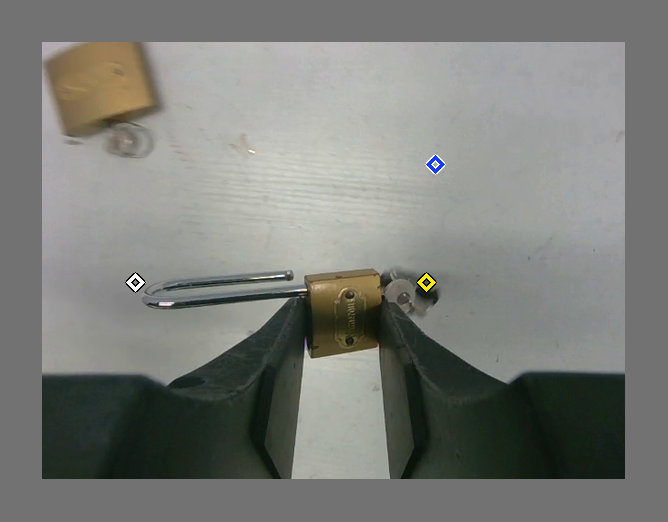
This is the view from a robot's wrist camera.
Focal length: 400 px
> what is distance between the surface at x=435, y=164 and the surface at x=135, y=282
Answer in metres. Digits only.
0.223
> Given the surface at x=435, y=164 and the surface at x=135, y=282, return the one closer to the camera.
surface at x=435, y=164
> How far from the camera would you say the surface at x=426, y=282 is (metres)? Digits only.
0.255
